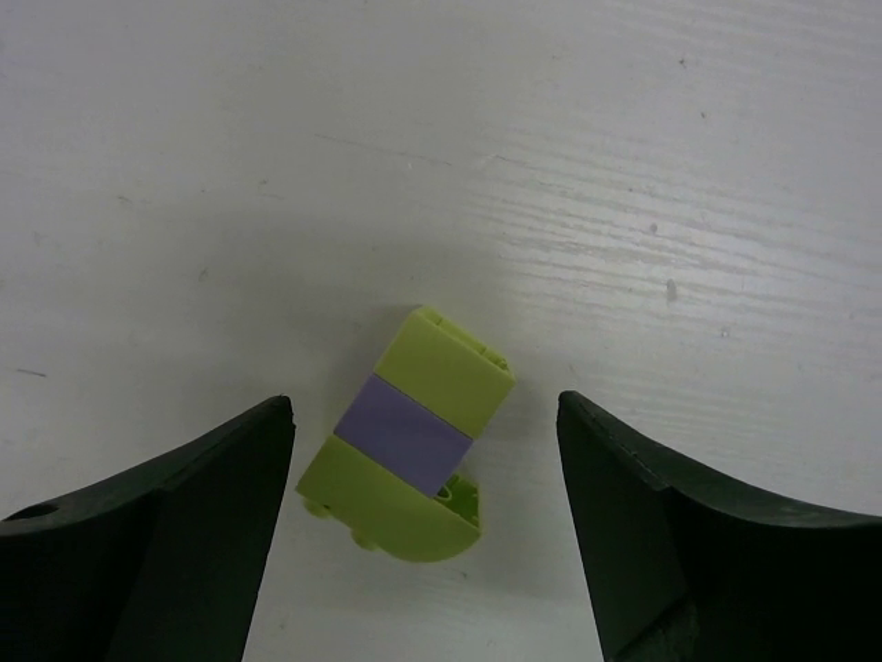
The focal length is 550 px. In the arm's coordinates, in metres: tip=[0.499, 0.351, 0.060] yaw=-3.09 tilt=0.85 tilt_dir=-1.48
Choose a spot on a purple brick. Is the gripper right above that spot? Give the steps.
Purple brick: at (383, 424)
Going straight down, the gripper lands at: (424, 405)
Error right in the image ≈ -0.009 m
Error up in the image ≈ -0.004 m
Image right, in the arm's axes = (cos(yaw), sin(yaw)) = (cos(-3.09), sin(-3.09)) = (-0.999, -0.052)
Image up, in the arm's axes = (-sin(yaw), cos(yaw)) = (0.052, -0.999)
Move = error right * image right + error up * image up = -0.009 * (-0.999, -0.052) + (-0.004) * (0.052, -0.999) = (0.009, 0.004) m
Target = tip + move = (0.499, 0.351) + (0.009, 0.004) = (0.508, 0.355) m
Length of the move = sqrt(0.009^2 + 0.004^2) = 0.010 m
Lined up (within 0.02 m)? 0.010 < 0.02, so yes
